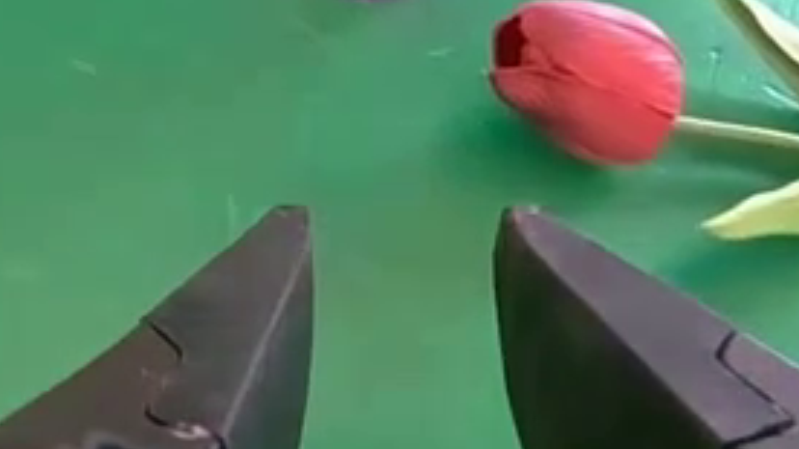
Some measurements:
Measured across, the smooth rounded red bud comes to 5 centimetres.
